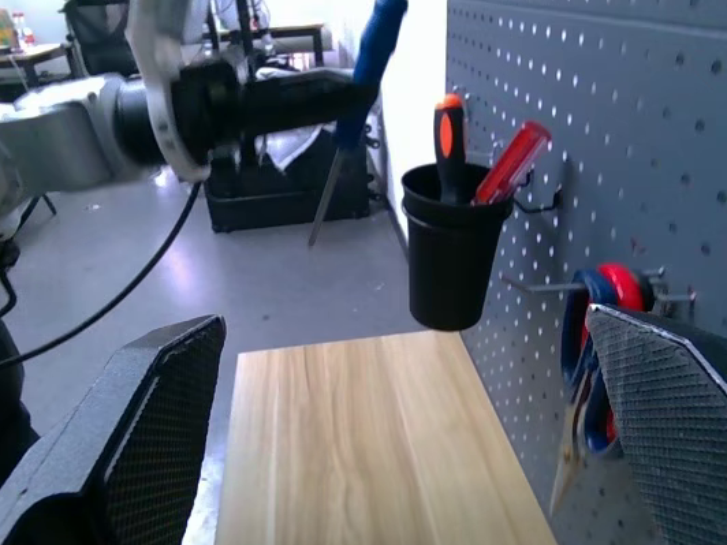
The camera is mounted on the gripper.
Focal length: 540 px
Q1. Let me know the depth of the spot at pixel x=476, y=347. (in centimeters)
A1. That's 64.2 centimeters.

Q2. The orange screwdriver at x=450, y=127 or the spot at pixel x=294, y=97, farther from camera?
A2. the orange screwdriver at x=450, y=127

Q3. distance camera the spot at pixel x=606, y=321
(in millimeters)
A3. The camera is 102 millimeters from the spot at pixel x=606, y=321.

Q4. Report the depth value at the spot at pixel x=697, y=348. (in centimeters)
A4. I'd say 7.5 centimeters.

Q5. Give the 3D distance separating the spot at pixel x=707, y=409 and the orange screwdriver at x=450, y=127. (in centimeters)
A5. roughly 32.6 centimeters

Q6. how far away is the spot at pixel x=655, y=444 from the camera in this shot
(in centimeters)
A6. Maybe 8.3 centimeters.

